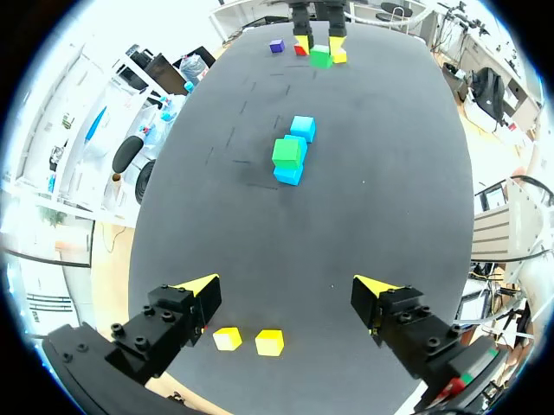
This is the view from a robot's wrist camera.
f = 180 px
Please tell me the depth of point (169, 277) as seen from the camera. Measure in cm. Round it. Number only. 28
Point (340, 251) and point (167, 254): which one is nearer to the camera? point (340, 251)
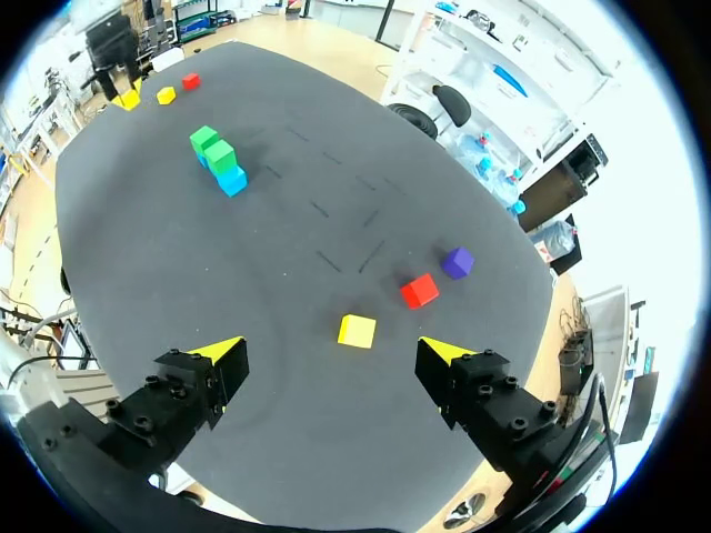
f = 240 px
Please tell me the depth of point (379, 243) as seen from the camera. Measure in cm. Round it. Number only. 30
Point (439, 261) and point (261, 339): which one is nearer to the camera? point (261, 339)
